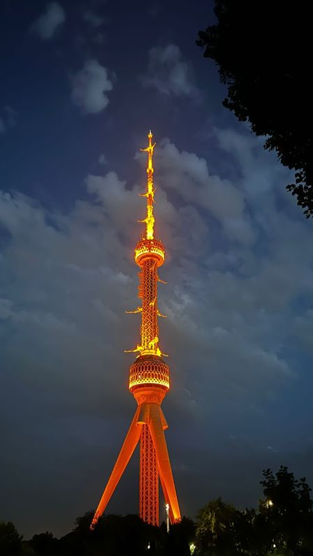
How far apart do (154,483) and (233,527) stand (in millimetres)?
28636

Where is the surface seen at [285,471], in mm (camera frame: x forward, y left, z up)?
(32634, -8082, -12117)

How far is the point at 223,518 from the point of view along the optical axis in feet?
128

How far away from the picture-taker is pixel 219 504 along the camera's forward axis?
4031 centimetres

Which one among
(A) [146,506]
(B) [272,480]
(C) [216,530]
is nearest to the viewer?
(B) [272,480]

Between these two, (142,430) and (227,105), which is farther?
(142,430)

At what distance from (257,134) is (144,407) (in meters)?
54.1

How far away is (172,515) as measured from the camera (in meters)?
63.8

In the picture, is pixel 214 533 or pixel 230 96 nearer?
pixel 230 96

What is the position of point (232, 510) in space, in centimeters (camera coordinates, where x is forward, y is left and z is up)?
(3900, -569, -1744)

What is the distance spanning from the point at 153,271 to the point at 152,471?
87.7ft

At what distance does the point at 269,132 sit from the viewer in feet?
52.7

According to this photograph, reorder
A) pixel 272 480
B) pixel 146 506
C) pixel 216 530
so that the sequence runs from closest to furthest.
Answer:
pixel 272 480, pixel 216 530, pixel 146 506

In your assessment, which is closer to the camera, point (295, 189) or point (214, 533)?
point (295, 189)

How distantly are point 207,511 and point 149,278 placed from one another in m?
38.0

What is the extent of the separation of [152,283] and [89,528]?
3243cm

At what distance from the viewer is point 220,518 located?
39.1 m

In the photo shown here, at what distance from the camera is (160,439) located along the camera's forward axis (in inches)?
2526

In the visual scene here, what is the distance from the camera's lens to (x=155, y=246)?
74.2m

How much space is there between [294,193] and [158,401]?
54.6 metres

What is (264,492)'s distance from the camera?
109 feet

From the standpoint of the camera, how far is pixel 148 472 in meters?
64.6

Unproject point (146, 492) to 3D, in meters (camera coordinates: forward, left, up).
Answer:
(63.00, 1.23, -25.98)
